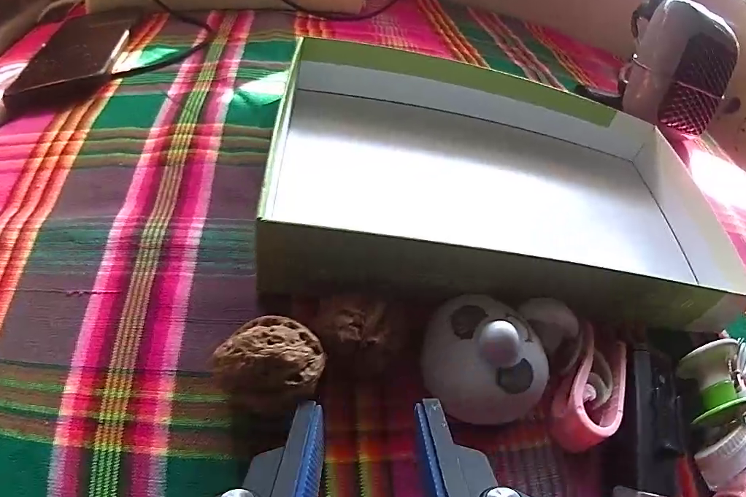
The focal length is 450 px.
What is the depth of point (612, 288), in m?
0.154
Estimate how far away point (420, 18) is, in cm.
37.4
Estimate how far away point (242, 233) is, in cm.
17.1
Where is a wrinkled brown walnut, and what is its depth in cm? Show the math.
Location: (271, 364)
Opposite edges: (228, 396), (313, 333)
Apparent size = sqrt((313 - 228)**2 + (396 - 333)**2) = 106 px
True size ~ 2.9 cm
Depth = focal length * true size / apparent size = 450 * 2.9 / 106 = 12.3 cm
